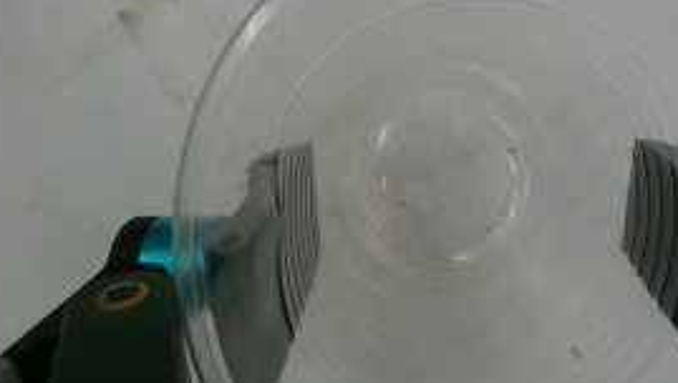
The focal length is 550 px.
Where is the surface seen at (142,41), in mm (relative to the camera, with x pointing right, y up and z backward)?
(-64, 50, -188)

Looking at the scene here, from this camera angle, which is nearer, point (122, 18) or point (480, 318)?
point (480, 318)

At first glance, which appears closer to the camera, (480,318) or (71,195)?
(480,318)

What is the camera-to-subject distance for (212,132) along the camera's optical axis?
174mm

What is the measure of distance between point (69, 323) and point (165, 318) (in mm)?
11

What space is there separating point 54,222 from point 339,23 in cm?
10.7

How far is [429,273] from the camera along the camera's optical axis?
154mm

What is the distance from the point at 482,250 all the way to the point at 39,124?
144 mm

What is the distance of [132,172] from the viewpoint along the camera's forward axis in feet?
0.590

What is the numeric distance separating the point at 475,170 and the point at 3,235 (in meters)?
0.142

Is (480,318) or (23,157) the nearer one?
(480,318)

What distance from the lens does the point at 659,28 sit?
6.73 inches

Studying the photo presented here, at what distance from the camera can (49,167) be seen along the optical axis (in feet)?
0.599

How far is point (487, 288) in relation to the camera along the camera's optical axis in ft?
0.486

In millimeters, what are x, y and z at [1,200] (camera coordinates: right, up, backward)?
(-101, -2, -182)

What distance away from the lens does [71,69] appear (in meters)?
0.189

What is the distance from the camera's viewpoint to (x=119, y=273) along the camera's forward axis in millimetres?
77

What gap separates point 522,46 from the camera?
0.171 metres

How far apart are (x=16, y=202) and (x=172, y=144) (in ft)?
0.160

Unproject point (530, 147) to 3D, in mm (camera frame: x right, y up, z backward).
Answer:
(58, 13, -159)

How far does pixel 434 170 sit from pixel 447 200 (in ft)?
0.033
